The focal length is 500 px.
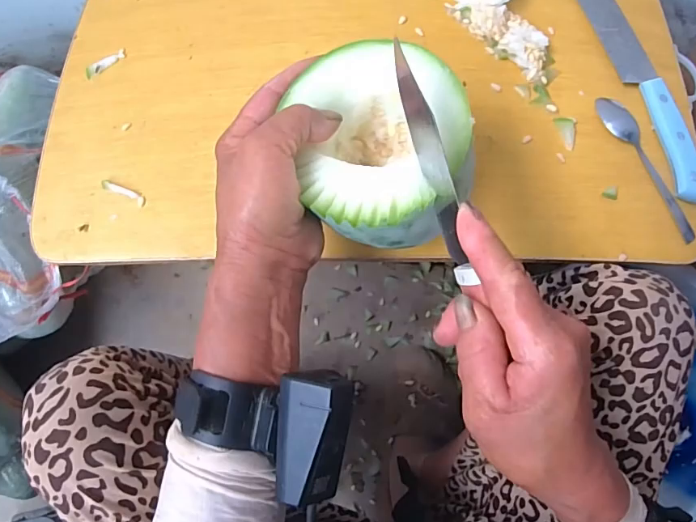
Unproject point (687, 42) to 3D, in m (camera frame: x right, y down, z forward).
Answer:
(0.508, -0.353, 0.582)

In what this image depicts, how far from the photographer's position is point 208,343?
25.0cm

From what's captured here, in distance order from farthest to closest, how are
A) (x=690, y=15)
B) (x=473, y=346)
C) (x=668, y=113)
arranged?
1. (x=690, y=15)
2. (x=668, y=113)
3. (x=473, y=346)

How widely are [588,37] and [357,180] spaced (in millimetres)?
299

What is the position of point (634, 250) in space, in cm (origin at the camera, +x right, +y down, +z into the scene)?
(22.5, -1.2, 34.7)

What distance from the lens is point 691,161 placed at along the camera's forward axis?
1.107 ft

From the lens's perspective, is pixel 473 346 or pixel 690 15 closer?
pixel 473 346

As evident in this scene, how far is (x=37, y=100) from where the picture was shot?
0.52 meters

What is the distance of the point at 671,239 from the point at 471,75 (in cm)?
21.4

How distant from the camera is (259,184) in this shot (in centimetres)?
24.0

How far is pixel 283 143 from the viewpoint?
0.24 m

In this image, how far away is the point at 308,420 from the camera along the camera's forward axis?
8.96 inches

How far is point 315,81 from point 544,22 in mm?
252

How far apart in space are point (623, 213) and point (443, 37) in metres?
0.21

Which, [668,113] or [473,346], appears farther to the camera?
[668,113]

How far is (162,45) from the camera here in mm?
405

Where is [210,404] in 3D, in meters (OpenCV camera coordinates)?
(-0.069, 0.070, 0.234)

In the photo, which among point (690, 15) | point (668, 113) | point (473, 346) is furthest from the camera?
point (690, 15)

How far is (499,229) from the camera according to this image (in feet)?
1.17

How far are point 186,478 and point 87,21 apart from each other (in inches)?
17.51

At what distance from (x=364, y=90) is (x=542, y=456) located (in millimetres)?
221

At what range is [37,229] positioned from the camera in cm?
38.2
